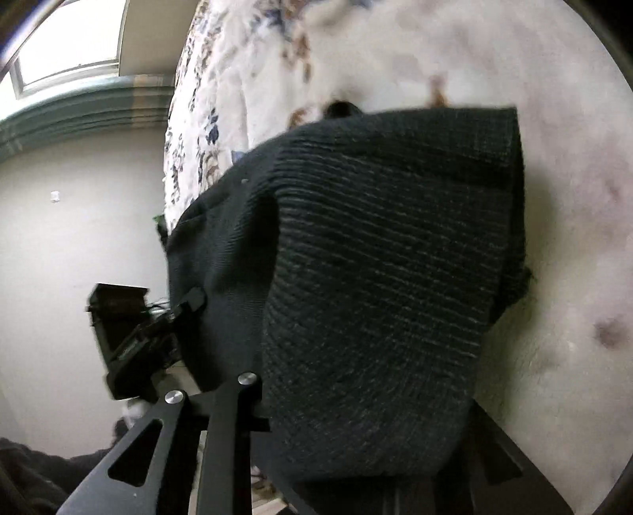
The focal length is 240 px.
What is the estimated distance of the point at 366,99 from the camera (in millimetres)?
107

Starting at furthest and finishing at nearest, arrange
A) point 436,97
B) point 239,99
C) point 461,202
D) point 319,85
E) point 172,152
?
point 172,152 > point 239,99 > point 319,85 > point 436,97 > point 461,202

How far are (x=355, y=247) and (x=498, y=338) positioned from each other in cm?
6.9

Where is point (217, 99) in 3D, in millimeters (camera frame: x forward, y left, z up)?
(294, 161, 263)

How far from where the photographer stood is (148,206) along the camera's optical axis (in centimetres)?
167.3

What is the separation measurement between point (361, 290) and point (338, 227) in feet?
0.057

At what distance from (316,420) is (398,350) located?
32 millimetres

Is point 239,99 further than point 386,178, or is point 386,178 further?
point 239,99

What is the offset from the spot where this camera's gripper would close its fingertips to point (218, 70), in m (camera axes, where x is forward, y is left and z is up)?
(0.162, 0.176, 0.375)

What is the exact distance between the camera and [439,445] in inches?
2.01

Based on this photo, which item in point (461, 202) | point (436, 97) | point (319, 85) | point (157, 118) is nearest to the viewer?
point (461, 202)

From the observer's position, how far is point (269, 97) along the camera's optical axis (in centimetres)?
18.8

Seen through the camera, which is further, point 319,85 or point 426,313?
point 319,85

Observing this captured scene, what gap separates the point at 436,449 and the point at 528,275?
0.064 meters

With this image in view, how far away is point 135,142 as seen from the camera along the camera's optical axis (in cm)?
154.1

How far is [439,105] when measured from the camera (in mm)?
78

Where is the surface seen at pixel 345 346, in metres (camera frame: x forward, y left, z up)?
(0.063, -0.007, -0.022)

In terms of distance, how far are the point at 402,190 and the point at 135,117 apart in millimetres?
2404

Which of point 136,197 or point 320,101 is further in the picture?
point 136,197

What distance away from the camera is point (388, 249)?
61 millimetres

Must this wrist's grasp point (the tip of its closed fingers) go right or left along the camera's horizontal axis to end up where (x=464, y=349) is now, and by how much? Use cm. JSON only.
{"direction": "right", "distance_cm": 3.7}

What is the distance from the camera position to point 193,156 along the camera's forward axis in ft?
1.341

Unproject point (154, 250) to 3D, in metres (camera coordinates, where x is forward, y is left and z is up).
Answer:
(1.692, 1.370, 0.136)

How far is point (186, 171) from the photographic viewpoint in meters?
0.469

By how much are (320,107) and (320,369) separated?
153mm

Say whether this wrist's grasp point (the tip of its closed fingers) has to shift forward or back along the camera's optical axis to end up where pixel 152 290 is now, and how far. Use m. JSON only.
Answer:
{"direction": "forward", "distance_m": 1.515}

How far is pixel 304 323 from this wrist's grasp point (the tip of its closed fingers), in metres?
0.068
